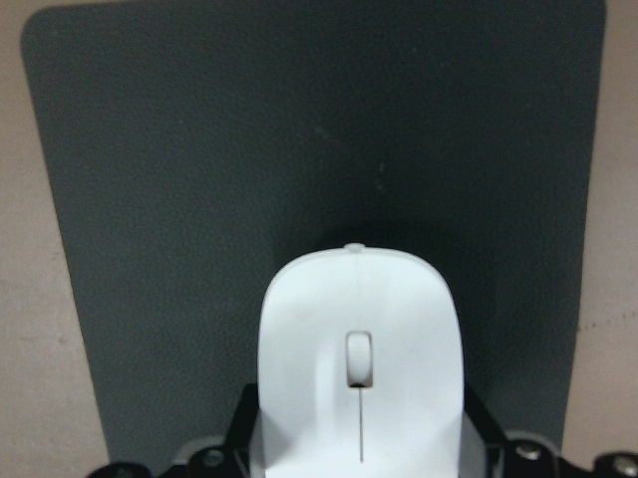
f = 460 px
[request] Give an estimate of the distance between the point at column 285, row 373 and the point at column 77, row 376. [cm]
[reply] 8.1
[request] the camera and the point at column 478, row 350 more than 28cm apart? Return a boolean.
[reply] false
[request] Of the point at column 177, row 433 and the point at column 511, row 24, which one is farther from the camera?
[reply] point at column 177, row 433
